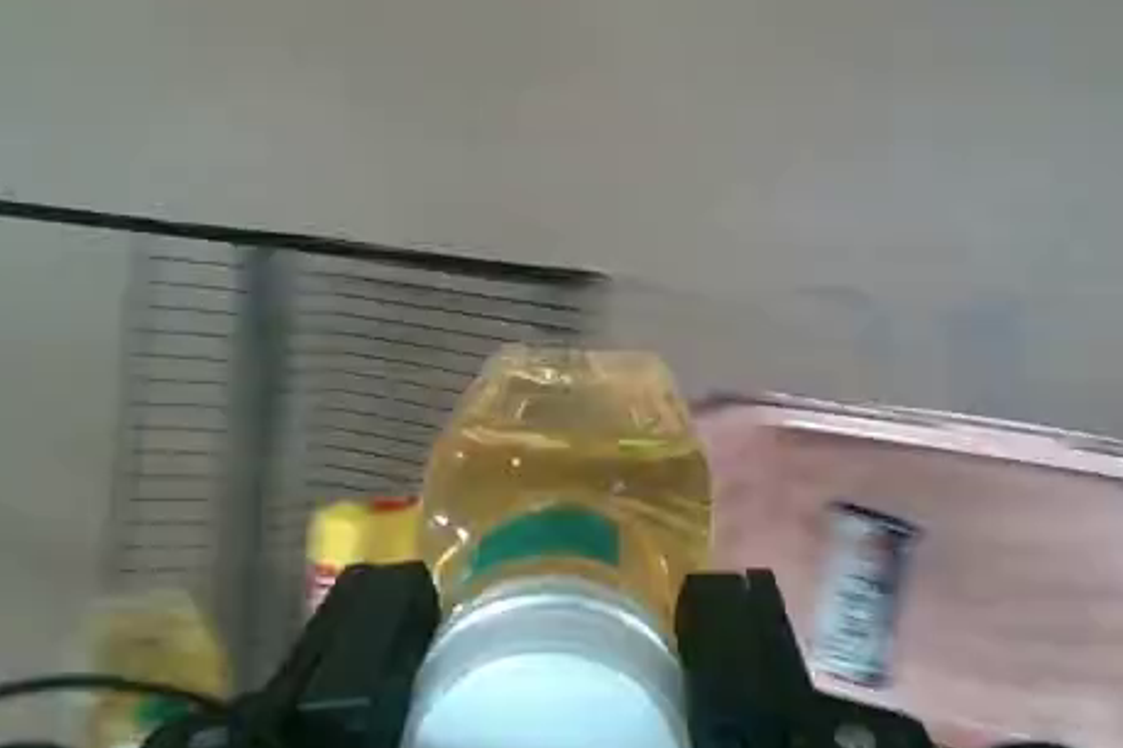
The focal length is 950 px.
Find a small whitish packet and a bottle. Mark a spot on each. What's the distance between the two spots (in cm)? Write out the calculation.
Small whitish packet: at (872, 543), depth ~ 49.5 cm
Bottle: at (566, 482), depth ~ 17.1 cm
Difference in the image plane ~ 16.7 cm
Depth difference = 49.5 - 17.1 = 32.4 cm
Total distance = sqrt(difference in the image plane**2 + depth difference**2) = sqrt(16.7**2 + 32.4**2) = 36.5 cm
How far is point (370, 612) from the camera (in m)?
0.126
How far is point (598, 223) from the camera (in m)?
0.576
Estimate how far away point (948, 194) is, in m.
0.506
